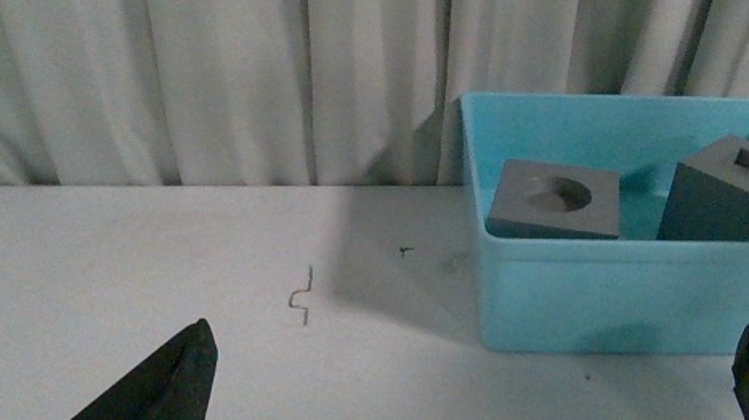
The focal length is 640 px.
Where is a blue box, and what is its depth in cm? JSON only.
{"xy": [651, 294], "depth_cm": 41.8}
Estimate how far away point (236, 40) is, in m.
0.554
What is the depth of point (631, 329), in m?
0.438
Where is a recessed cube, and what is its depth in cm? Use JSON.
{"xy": [544, 201], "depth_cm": 48.5}
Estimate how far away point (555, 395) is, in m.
0.423
